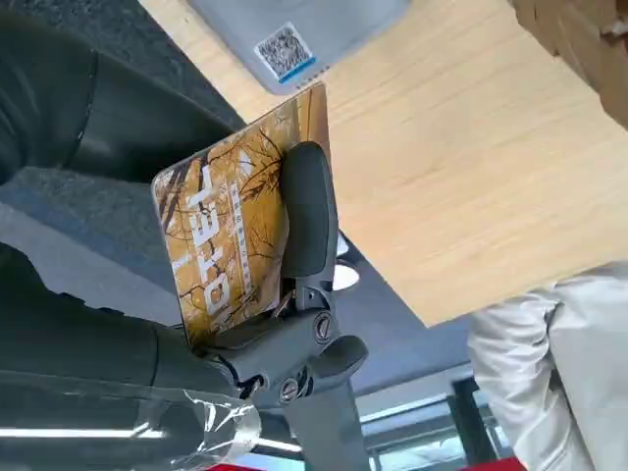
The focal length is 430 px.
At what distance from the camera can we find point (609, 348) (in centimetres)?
62.5

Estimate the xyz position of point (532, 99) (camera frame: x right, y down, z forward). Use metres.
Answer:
(0.151, -0.095, 0.303)

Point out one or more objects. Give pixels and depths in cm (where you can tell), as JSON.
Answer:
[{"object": "yellow-orange card", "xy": [233, 236]}, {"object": "sensor", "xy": [290, 29], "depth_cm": 20.0}]

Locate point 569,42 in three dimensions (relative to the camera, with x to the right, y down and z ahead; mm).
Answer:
(89, -67, 152)

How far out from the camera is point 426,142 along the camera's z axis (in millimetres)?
317

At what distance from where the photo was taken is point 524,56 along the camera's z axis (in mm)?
273

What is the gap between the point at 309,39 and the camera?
205mm

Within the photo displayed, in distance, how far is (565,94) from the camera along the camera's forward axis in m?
0.30

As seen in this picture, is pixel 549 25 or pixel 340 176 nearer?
pixel 549 25

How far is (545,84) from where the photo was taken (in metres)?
0.29

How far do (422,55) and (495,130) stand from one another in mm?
97

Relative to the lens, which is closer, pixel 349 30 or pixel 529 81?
pixel 349 30

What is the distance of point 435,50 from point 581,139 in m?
0.17

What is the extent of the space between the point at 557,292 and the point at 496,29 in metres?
0.53

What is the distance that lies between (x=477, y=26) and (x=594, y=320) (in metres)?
0.57

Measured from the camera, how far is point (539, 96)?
0.30 metres

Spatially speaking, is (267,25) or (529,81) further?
(529,81)

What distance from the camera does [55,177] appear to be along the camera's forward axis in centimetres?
113.0
